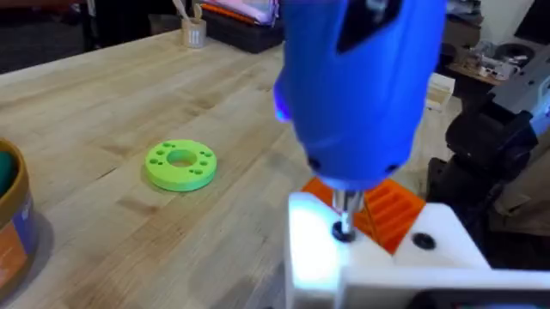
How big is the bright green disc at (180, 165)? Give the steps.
Real span ≈ 8.7 cm
Edge pixels: (145, 165), (216, 165)
Apparent span = 216 − 145 = 71 px
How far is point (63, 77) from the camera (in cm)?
56.2
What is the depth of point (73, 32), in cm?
276.2
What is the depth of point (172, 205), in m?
0.37
